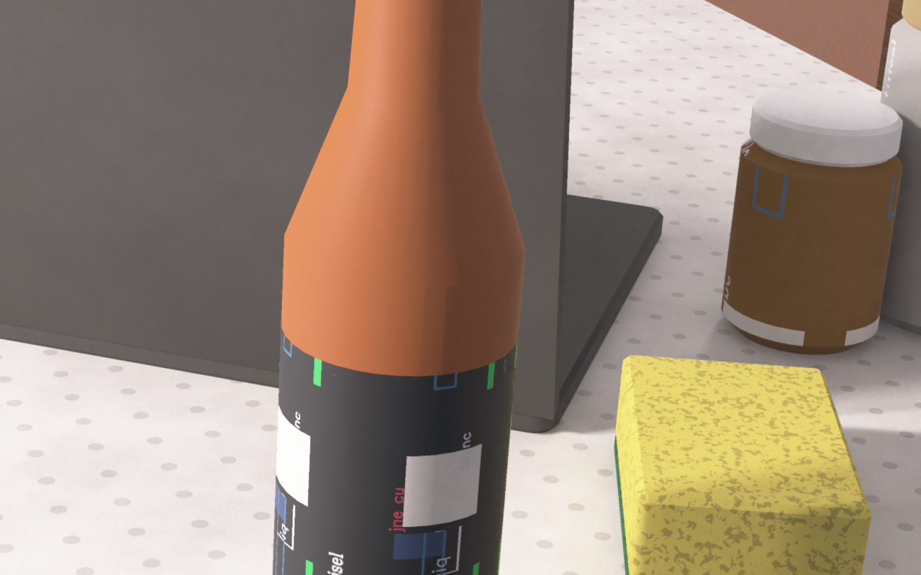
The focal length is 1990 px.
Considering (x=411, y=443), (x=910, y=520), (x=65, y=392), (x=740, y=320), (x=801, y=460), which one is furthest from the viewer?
(x=740, y=320)

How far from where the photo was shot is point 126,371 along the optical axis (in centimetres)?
74.1

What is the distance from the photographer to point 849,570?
0.602 m

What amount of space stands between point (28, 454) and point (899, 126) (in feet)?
1.164

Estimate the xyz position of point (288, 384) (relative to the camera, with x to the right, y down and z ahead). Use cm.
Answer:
(-4.3, 2.4, 49.4)

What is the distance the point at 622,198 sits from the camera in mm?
962

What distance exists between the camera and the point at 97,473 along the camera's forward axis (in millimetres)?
664

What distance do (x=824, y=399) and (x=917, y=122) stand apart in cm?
17.4

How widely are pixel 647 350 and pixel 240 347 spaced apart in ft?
0.549

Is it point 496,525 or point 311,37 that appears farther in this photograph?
point 311,37

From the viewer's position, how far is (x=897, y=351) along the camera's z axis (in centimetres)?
80.7

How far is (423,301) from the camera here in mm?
468

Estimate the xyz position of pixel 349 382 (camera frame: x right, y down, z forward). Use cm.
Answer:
(-2.7, 2.3, 47.8)

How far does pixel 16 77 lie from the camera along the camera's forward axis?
0.688 metres

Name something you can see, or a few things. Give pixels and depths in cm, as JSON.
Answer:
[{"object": "laptop", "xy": [218, 164], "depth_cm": 68.5}]

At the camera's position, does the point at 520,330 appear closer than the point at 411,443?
No

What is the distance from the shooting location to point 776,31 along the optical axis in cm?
467.2

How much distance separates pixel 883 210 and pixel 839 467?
0.605 ft
